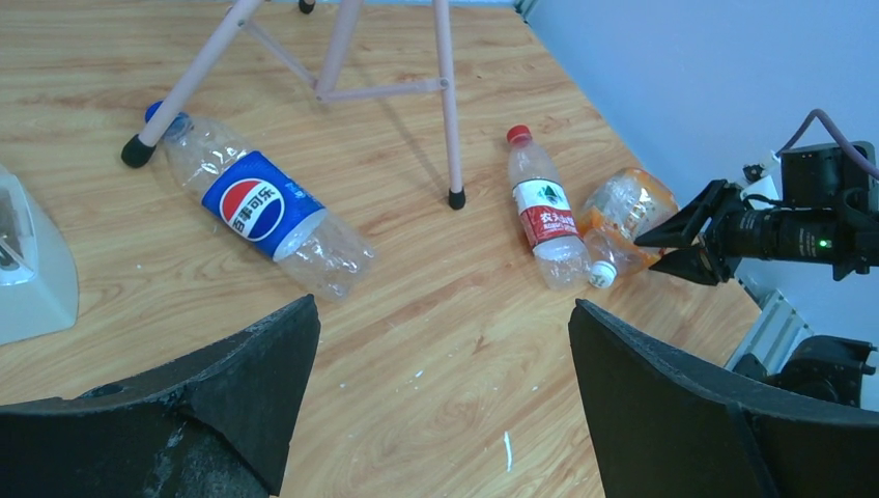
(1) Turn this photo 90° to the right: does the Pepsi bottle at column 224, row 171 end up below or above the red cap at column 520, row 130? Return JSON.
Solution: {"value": "above"}
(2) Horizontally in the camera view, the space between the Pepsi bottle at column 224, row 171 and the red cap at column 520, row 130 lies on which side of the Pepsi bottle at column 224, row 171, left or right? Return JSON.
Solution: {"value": "right"}
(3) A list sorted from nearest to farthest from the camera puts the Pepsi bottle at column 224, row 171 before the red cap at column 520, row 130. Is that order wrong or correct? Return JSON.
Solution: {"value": "correct"}
